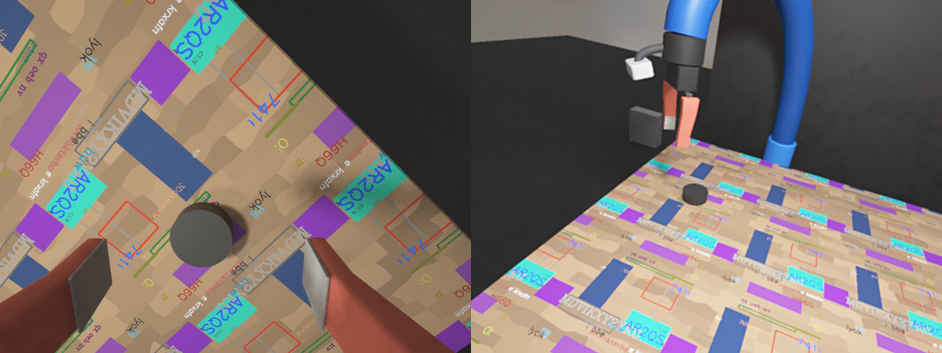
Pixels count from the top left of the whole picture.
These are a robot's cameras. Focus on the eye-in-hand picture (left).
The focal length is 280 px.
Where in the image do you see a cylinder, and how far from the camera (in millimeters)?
[202, 234], 248 millimeters

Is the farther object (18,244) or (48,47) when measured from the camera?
(18,244)

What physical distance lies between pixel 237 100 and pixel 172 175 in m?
0.09

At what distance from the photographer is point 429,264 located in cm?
26.7

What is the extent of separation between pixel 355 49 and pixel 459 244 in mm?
758

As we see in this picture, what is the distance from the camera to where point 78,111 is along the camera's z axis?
0.25 meters

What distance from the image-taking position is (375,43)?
0.84m

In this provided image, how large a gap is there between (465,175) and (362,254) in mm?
925

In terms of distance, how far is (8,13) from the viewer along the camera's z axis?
0.23m

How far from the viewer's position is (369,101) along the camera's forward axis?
887 millimetres

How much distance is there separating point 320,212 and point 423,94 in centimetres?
84.9

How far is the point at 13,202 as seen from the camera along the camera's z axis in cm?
27.1

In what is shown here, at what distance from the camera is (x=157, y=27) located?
22.6 cm

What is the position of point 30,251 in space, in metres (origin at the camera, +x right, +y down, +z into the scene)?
(-0.207, 0.075, 0.283)

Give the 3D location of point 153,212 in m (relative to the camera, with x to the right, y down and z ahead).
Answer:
(-0.077, 0.035, 0.267)

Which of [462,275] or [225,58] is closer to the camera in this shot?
[225,58]

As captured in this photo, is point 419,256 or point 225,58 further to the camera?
point 419,256

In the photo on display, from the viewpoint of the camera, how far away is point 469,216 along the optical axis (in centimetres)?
96.6
